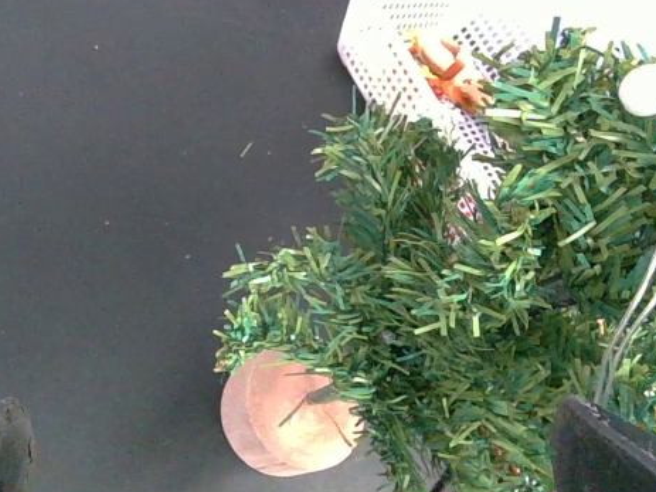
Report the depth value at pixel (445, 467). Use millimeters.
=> 273 mm
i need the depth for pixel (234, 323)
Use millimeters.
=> 217 mm
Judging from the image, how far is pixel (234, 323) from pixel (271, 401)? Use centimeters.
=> 17.6 cm
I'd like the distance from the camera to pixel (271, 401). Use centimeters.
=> 37.6 cm
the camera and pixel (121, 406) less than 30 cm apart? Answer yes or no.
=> no
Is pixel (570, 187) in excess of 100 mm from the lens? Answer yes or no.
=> yes
